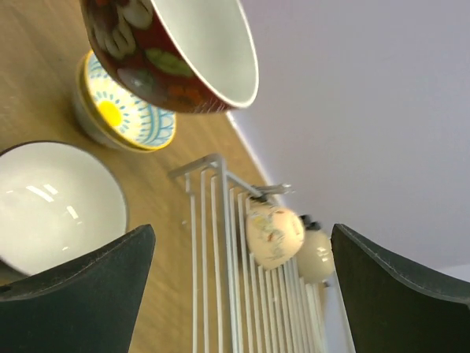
To push the cream bowl @ [64, 208] off the nearer of the photo's left and right edges, which side of it do I poke, right or left? Answer in JSON. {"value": "right"}
Is the cream bowl @ [64, 208] neither left of the centre nor in the exact middle of the photo? Answer in JSON. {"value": "no"}
